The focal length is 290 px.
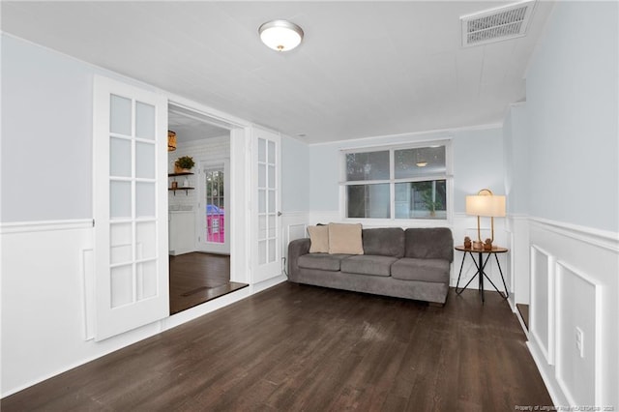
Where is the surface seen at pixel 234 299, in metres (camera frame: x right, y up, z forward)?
(-0.96, -1.19, 3.75)

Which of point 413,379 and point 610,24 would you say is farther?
point 413,379

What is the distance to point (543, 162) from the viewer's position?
6.72 feet

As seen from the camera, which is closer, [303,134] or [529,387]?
[529,387]

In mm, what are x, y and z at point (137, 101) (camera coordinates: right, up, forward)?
(-1531, 936, 2627)

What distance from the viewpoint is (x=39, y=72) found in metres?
2.08

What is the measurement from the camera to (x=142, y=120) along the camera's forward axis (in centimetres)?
268

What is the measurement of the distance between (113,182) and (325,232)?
2941 millimetres

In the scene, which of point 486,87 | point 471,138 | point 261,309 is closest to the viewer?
point 486,87

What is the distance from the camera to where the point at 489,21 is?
1845mm

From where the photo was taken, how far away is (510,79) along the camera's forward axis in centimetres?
269

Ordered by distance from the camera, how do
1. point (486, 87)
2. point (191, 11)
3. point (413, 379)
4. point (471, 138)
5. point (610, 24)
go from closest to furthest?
point (610, 24), point (191, 11), point (413, 379), point (486, 87), point (471, 138)

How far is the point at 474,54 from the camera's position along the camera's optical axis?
2.26 meters

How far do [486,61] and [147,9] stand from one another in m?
2.46

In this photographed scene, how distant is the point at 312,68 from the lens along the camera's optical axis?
2.46 metres

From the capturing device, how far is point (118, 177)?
8.14ft

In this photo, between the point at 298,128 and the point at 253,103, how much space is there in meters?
1.19

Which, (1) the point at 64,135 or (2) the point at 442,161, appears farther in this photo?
(2) the point at 442,161

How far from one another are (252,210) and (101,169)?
6.30ft

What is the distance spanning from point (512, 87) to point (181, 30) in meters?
2.95

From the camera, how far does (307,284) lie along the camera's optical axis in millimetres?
4473

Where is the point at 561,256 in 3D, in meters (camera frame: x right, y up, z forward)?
(1.43, -0.29, 1.67)

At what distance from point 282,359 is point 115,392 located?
114cm
